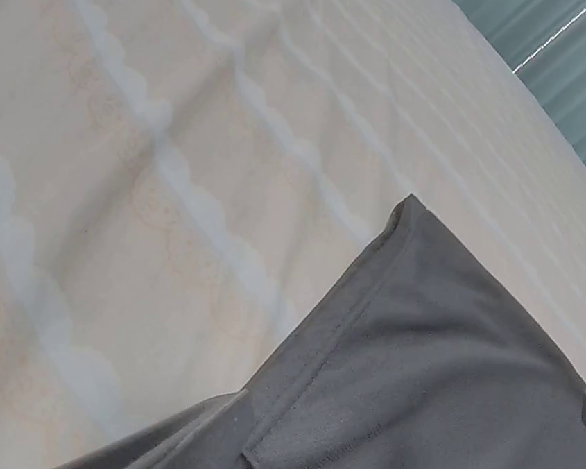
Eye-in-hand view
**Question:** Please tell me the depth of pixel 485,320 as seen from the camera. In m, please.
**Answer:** 0.216 m

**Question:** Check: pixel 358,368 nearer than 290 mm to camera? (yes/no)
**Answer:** yes

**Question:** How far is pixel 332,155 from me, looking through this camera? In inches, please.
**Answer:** 9.3 in

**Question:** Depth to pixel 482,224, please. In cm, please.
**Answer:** 29.5 cm

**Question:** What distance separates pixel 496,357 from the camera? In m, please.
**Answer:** 0.202 m

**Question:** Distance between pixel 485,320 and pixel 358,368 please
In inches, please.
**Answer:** 4.5 in

